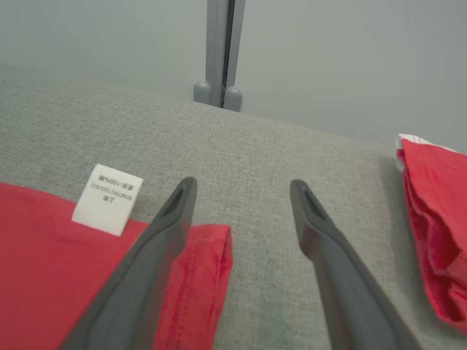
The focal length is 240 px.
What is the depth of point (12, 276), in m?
0.10
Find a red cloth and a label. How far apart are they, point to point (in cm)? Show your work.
Red cloth: at (25, 263), depth ≈ 10.5 cm
Label: at (105, 204), depth ≈ 11.8 cm
Gap in the image plane ≈ 4.0 cm
Depth gap = 11.8 − 10.5 = 1.3 cm
Straight-line distance = √(gap in the image plane² + depth gap²) = √(4.0² + 1.3²) = 4.2 cm
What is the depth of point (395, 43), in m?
0.41
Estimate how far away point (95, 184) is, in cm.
11.8
